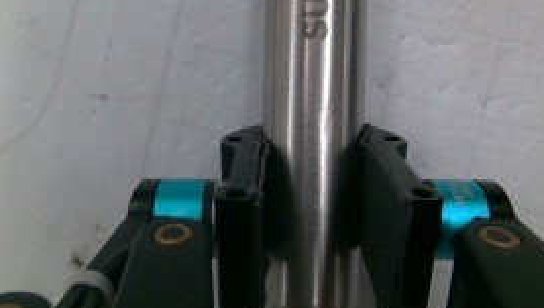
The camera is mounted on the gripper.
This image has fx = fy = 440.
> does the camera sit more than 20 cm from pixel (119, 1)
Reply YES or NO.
NO
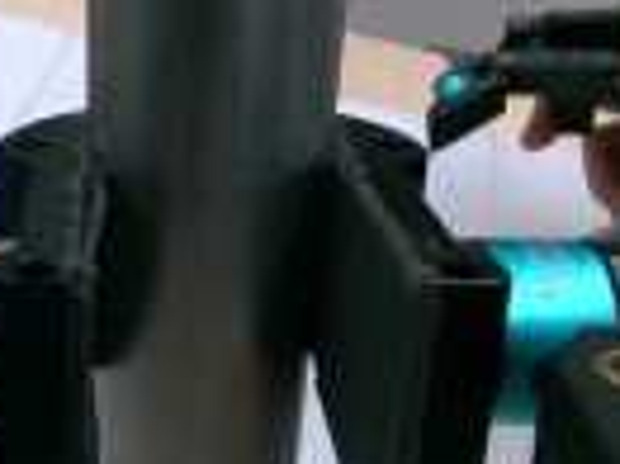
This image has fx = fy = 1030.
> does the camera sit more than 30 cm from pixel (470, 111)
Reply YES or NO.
YES
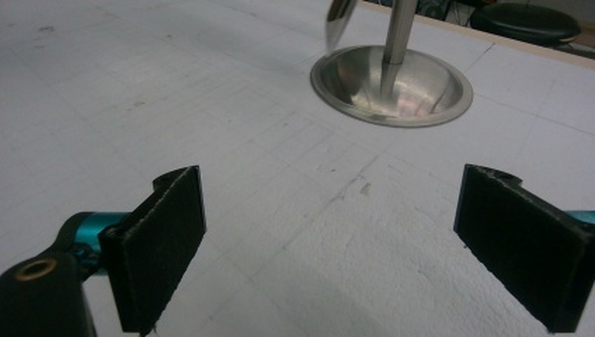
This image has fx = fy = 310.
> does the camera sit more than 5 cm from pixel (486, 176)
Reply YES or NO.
YES
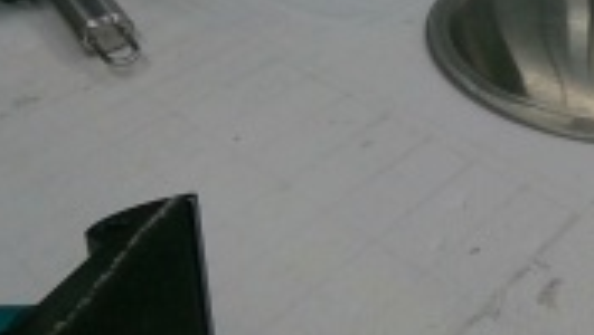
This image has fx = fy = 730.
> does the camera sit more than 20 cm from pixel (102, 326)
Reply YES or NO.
NO
